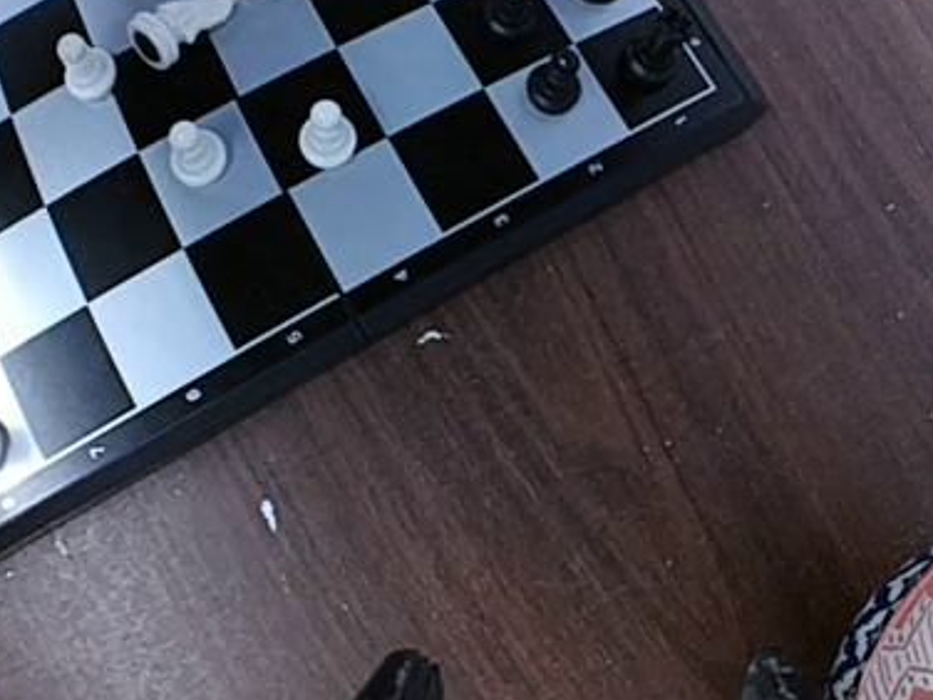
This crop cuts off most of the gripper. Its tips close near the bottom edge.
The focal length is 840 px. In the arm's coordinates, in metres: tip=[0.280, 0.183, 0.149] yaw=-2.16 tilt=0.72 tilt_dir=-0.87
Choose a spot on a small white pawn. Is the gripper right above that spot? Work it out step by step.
Small white pawn: at (328, 142)
Spot straight below the gripper: (471, 566)
Error right in the image ≈ -0.042 m
Error up in the image ≈ 0.113 m
Image right, in the arm's axes = (cos(yaw), sin(yaw)) = (cos(-2.16), sin(-2.16)) = (-0.556, -0.831)
Image up, in the arm's axes = (-sin(yaw), cos(yaw)) = (0.831, -0.556)
Move = error right * image right + error up * image up = -0.042 * (-0.556, -0.831) + 0.113 * (0.831, -0.556) = (0.117, -0.028) m
New position = tip + move = (0.280, 0.183) + (0.117, -0.028) = (0.397, 0.155) m
Distance to move = sqrt(0.117^2 + (-0.028)^2) = 0.120 m
Lined up (within 0.02 m)? 0.120 >= 0.02, so no
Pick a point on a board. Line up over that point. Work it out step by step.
Board: at (125, 311)
Spot straight below the gripper: (471, 566)
Error right in the image ≈ -0.097 m
Error up in the image ≈ 0.065 m
Image right, in the arm's axes = (cos(yaw), sin(yaw)) = (cos(-2.16), sin(-2.16)) = (-0.556, -0.831)
Image up, in the arm's axes = (-sin(yaw), cos(yaw)) = (0.831, -0.556)
Move = error right * image right + error up * image up = -0.097 * (-0.556, -0.831) + 0.065 * (0.831, -0.556) = (0.108, 0.044) m
New position = tip + move = (0.280, 0.183) + (0.108, 0.044) = (0.388, 0.227) m
Distance to move = sqrt(0.108^2 + 0.044^2) = 0.117 m
Already lined up (within 0.02 m)? 0.117 >= 0.02, so no
